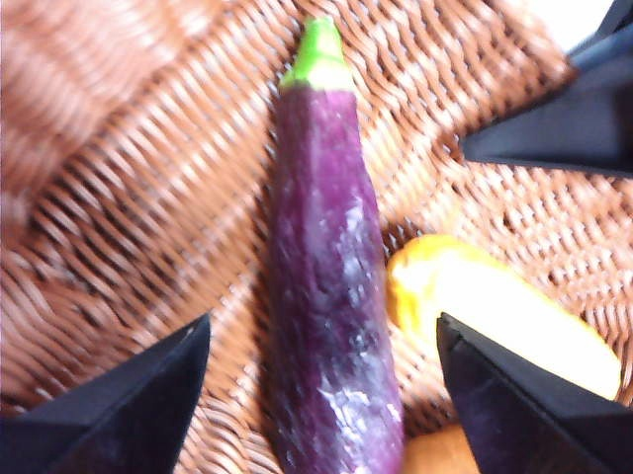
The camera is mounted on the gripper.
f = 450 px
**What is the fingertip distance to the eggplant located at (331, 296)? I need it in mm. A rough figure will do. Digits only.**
22

